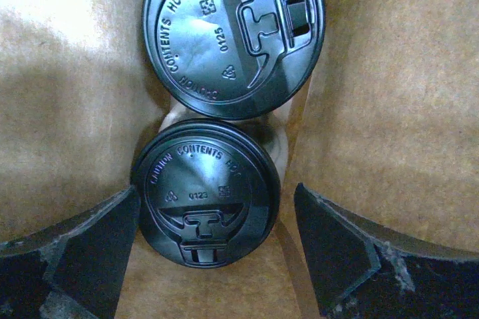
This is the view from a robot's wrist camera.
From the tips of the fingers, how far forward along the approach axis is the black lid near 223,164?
Around 0.8 cm forward.

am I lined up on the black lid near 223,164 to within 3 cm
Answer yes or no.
yes

